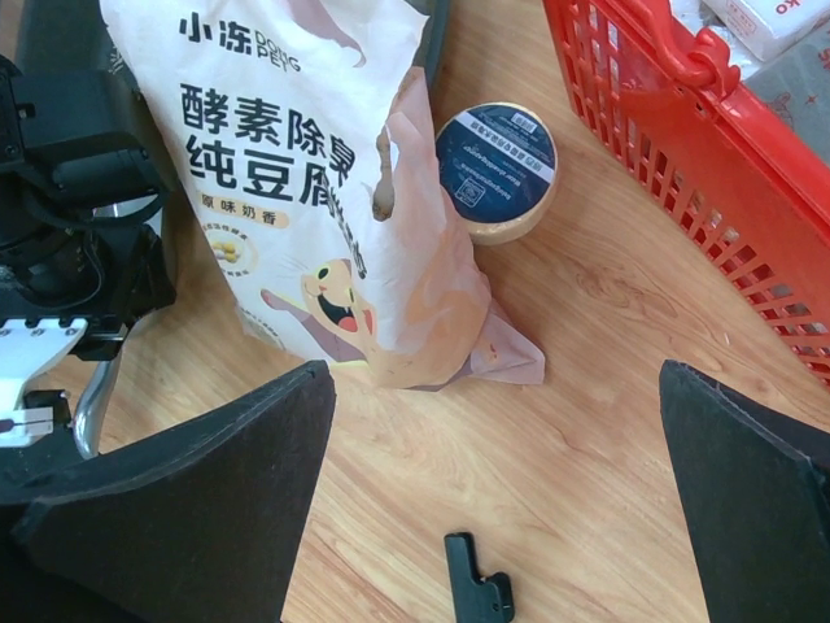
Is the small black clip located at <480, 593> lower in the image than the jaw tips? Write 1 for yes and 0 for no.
1

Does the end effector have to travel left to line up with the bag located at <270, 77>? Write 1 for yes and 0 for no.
1

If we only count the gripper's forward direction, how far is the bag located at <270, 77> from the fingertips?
0.180 metres

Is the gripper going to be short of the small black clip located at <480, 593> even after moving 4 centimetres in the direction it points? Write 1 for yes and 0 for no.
0

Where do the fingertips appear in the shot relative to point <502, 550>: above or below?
above

